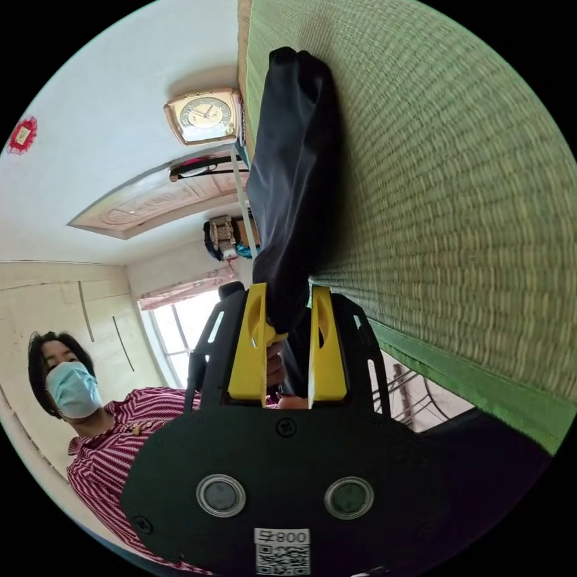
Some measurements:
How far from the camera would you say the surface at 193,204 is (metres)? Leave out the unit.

1.853

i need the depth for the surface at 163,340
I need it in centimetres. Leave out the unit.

337.9

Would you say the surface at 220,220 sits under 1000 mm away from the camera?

no

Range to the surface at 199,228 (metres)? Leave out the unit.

2.461

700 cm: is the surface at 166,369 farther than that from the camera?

no

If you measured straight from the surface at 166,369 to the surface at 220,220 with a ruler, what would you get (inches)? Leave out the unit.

140.7

